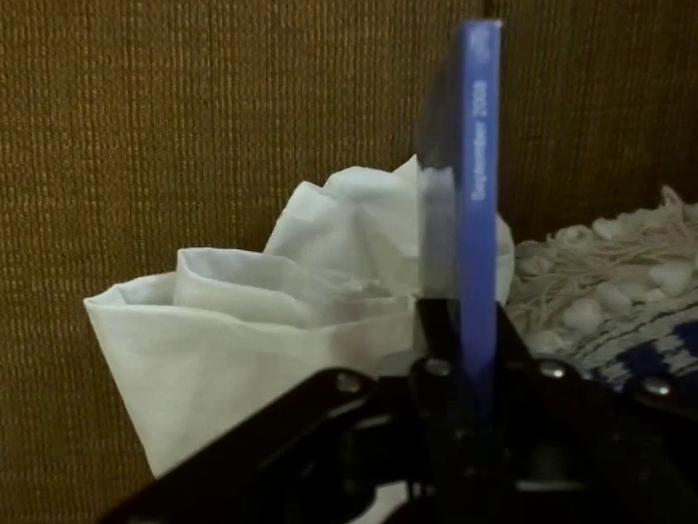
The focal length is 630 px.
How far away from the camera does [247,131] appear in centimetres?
33.1

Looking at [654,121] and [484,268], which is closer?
[484,268]

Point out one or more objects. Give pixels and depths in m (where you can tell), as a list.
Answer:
- crumpled white cloth [233,328]
- thin blue book [478,183]: 0.138 m

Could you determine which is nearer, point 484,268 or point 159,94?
point 484,268

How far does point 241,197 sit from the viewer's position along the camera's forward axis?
1.097 feet

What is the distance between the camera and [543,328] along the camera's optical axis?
0.902 feet

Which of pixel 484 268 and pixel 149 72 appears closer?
pixel 484 268

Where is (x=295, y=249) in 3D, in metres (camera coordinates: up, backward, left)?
(0.006, -0.311, 0.026)

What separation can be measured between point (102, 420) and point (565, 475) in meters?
0.301

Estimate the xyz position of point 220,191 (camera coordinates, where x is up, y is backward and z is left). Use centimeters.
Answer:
(3.7, -33.3, 6.8)

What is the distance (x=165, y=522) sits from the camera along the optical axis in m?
0.085

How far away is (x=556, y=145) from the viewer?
0.350 meters

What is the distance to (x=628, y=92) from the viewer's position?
34.7cm

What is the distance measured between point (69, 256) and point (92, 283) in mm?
18

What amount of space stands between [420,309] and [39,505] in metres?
0.298

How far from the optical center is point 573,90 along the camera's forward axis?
0.347 m

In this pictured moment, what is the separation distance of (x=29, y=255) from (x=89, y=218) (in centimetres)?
3.9

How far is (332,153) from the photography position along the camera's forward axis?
333 millimetres
